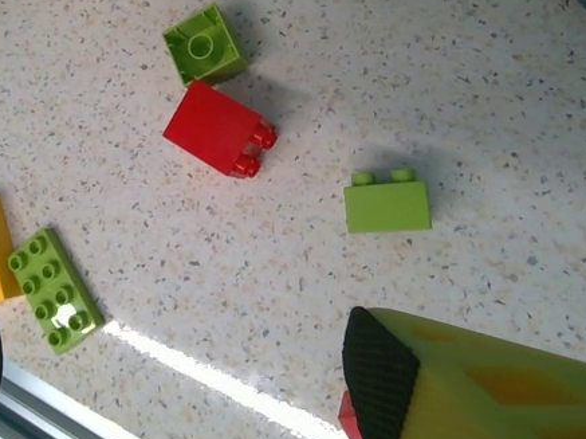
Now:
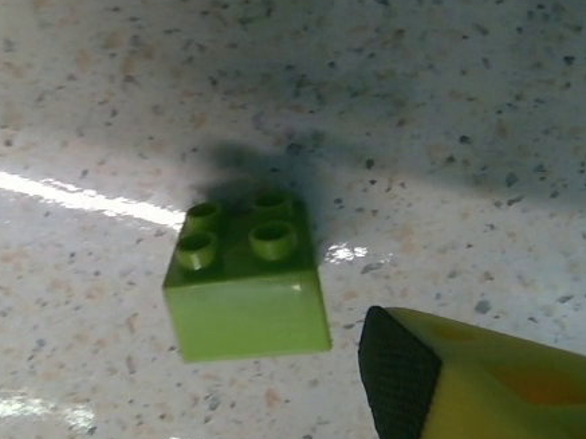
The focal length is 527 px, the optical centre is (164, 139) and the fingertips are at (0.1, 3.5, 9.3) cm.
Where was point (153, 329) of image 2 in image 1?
[320, 259]
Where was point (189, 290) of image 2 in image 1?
[358, 189]
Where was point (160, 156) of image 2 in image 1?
[341, 151]
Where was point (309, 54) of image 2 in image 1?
[427, 104]
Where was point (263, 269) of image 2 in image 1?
[397, 181]
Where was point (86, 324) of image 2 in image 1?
[278, 252]
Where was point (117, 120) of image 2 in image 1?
[320, 130]
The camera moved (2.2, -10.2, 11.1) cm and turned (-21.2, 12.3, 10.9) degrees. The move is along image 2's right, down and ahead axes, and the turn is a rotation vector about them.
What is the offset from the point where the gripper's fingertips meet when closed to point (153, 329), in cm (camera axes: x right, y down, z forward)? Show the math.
In image 1: (320, 259)
Lens distortion: small
Without the rotation = (320, 259) rotated by (21.2, -12.3, -10.9) degrees = (202, 41)
Shift in y = 41 - 329 = -288 px
Pixels from centre = 41 - 139 = -98 px
Depth = (focal length * move down - pixels from centre * move ahead) / shift = (527 * (-10.2) - (-98) * 11.1) / (-288) = (-5375.4 - (-1087.8)) / (-288) = -4287.6 / (-288) = 14.9 cm
Right of the camera = (x - centre x) * depth / focal length = (153 - 164) * 14.9 / 527 = -0.3 cm
Down from the camera = (y - centre y) * depth / focal length = (329 - 139) * 14.9 / 527 = 5.4 cm
Offset = (right, down, depth) - fingertips = (-0.3, 5.4, 14.9) - (0.1, 3.5, 9.3) = (-0.4, 1.9, 5.6) cm
Between the fingers? no
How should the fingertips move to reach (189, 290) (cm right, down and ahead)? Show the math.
In image 1: (358, 189)
Lens distortion: small
Without the rotation = (358, 189) rotated by (21.2, -12.3, -10.9) degrees = (230, -34)
Shift in y = -34 - 290 = -324 px
Pixels from centre = -34 - 139 = -173 px
Depth = (focal length * move down - pixels from centre * move ahead) / shift = (527 * (-10.2) - (-173) * 11.1) / (-324) = (-5375.4 - (-1920.3)) / (-324) = -3455.1 / (-324) = 10.7 cm
Right of the camera = (x - centre x) * depth / focal length = (189 - 164) * 10.7 / 527 = 0.5 cm
Down from the camera = (y - centre y) * depth / focal length = (290 - 139) * 10.7 / 527 = 3.1 cm
Offset = (right, down, depth) - fingertips = (0.5, 3.1, 10.7) - (0.1, 3.5, 9.3) = (0.4, -0.4, 1.4) cm
Between the fingers? maybe
